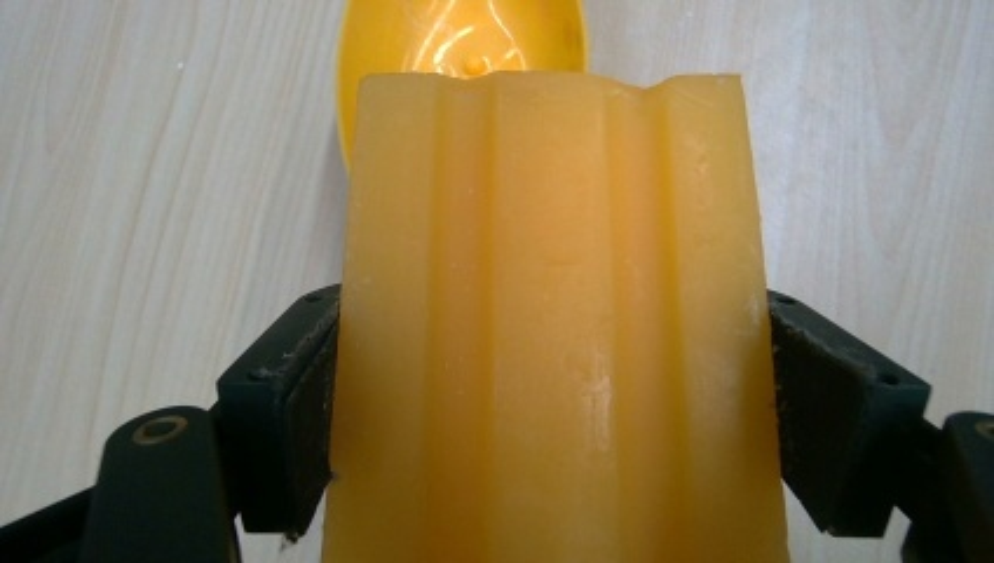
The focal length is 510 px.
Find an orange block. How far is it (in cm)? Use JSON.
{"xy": [552, 341], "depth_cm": 7.5}
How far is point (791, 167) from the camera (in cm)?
19.5
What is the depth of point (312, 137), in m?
0.216
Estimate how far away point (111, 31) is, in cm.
23.2
